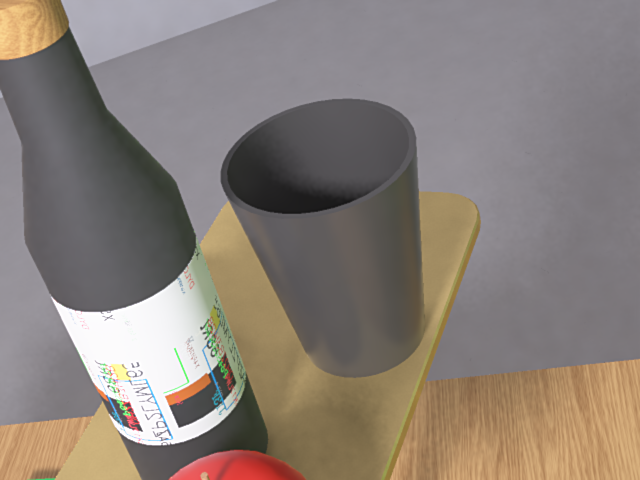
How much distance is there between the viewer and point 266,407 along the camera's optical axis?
1.696ft

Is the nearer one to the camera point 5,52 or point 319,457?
point 5,52

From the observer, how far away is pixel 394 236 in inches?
18.41

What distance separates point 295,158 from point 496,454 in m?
0.403

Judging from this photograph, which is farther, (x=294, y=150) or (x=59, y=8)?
(x=294, y=150)

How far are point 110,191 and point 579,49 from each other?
2.279 meters

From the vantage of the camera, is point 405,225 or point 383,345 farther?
point 383,345

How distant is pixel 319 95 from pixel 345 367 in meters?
2.143

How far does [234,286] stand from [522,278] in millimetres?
1468

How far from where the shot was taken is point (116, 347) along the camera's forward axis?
0.423 meters

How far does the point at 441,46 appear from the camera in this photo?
2.673 m

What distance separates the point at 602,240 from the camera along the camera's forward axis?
2030 millimetres

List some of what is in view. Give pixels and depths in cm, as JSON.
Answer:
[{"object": "cup", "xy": [344, 250], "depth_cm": 45.8}]

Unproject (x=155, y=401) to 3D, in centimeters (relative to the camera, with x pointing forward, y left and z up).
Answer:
(44.1, 6.5, -6.3)

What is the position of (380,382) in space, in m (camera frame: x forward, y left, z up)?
(0.514, -0.028, -0.065)

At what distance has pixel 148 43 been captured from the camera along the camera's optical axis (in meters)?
2.996

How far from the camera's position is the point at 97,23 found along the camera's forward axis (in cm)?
292.1

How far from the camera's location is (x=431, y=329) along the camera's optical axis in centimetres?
53.3
